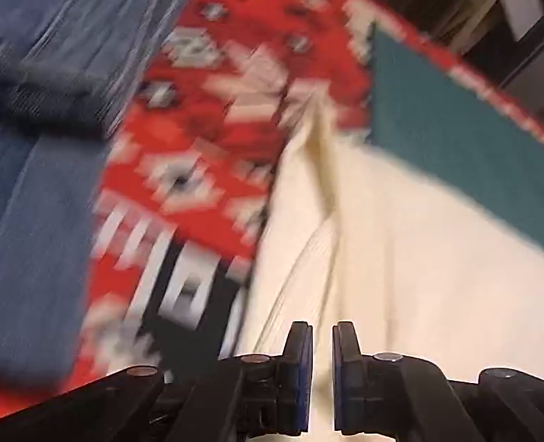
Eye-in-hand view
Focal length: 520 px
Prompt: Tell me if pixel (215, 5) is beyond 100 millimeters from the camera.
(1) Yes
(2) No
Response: (1) Yes

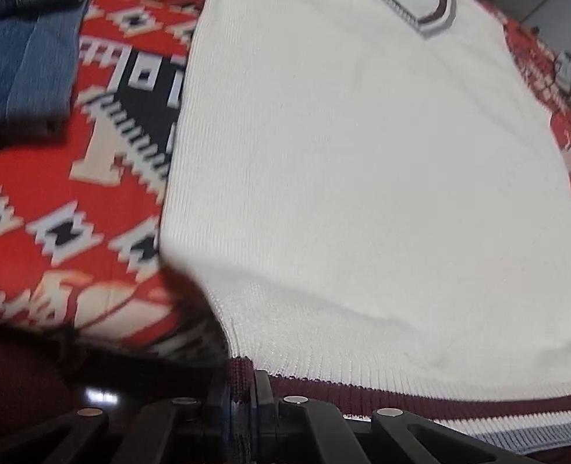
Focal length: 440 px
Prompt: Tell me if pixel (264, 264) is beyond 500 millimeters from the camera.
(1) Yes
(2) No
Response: (2) No

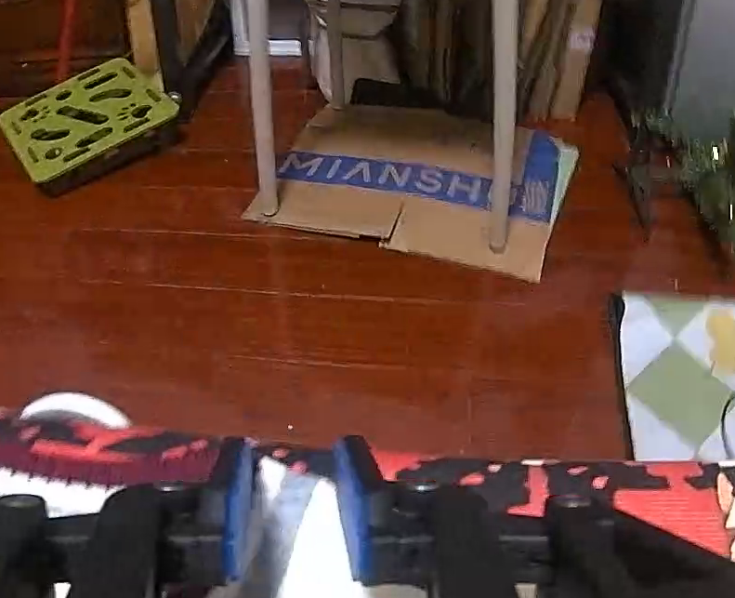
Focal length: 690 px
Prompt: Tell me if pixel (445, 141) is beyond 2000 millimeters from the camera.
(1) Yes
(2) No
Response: (2) No

